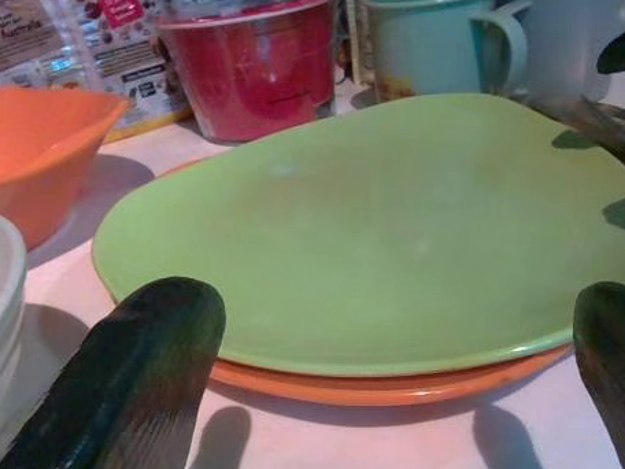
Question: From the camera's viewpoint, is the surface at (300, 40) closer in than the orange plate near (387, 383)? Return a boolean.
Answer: False

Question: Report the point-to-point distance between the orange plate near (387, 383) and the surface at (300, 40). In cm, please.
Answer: Roughly 27.4 centimeters

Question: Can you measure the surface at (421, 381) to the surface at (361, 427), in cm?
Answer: Roughly 2.7 centimeters

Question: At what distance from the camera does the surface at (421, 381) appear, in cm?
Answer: Roughly 13.9 centimeters

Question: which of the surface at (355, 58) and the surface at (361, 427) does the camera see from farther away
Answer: The surface at (355, 58)

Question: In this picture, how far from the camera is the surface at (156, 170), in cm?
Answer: Roughly 37.0 centimeters

